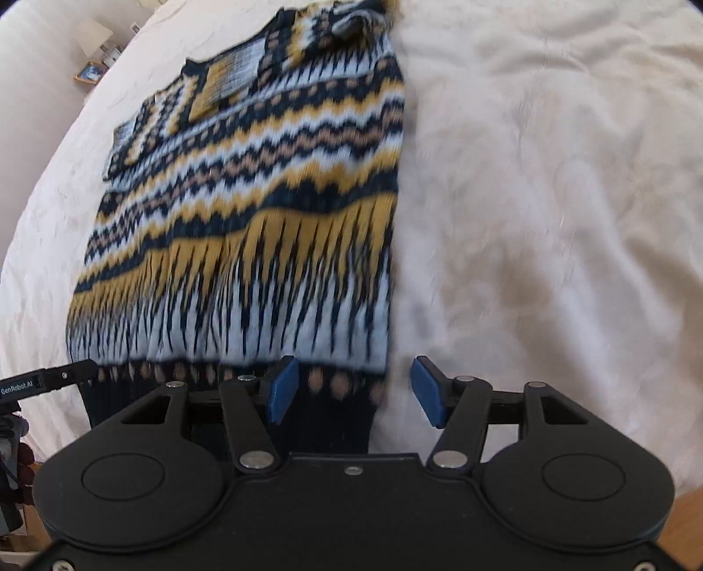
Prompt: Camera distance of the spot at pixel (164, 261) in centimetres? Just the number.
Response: 22.3

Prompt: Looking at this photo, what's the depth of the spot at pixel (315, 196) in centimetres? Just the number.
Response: 19.1

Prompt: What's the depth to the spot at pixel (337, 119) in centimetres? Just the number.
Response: 20.8

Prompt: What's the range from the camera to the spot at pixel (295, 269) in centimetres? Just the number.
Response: 18.2

